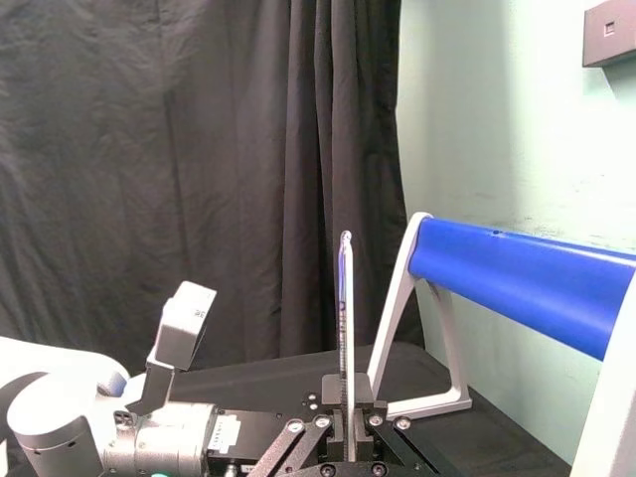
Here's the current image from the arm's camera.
Seen from the camera, which is farther off, the spot at pixel (393, 330) or the spot at pixel (291, 186)?
=> spot at pixel (291, 186)
which is nearer, the spot at pixel (488, 449) or the spot at pixel (221, 343)
=> spot at pixel (488, 449)
Work out how far the spot at pixel (481, 362) is from the camera's viewpoint. Give it in cm. Number only.
=> 100.5
Find the depth of the spot at pixel (20, 79). Give it in cm. Number only.
=> 114.9
distance from camera to the spot at pixel (63, 314), in cm? Number only.
=> 122.4
